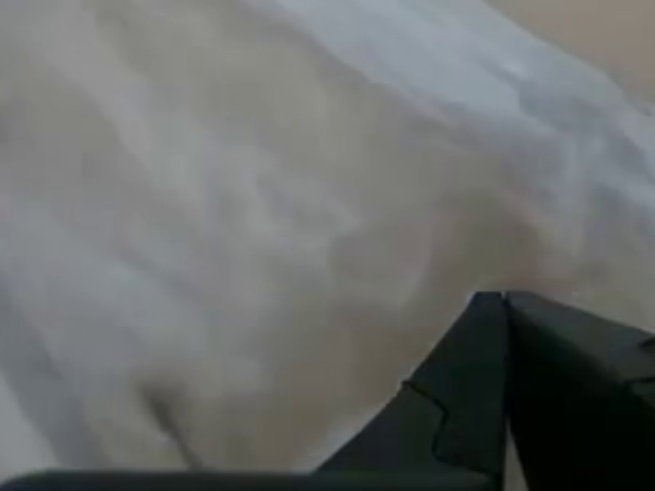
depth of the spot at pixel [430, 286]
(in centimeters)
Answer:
10.0 centimetres
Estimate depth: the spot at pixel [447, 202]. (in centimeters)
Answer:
10.0 centimetres
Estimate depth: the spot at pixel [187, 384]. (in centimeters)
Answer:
10.7 centimetres
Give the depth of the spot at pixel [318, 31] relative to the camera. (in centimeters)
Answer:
10.6 centimetres
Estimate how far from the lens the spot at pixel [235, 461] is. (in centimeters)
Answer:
10.4 centimetres
